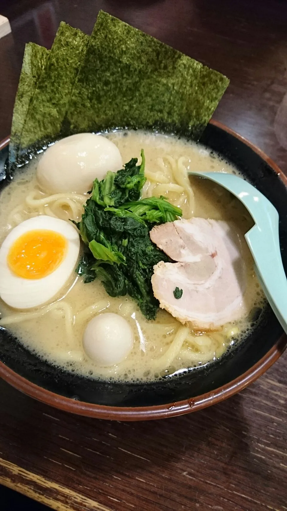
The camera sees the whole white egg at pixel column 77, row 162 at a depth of 0.274 meters.
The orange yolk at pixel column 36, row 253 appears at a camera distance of 0.250 meters.
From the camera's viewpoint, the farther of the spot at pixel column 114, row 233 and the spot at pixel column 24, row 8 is the spot at pixel column 24, row 8.
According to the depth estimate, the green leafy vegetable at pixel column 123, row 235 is 0.252 meters from the camera.
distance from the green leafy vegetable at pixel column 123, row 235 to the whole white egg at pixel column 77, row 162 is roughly 0.060 meters
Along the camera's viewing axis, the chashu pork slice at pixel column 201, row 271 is 0.261 meters out.
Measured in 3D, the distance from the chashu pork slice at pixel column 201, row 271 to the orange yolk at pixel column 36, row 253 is 0.096 meters.
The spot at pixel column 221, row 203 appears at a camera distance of 0.296 meters.
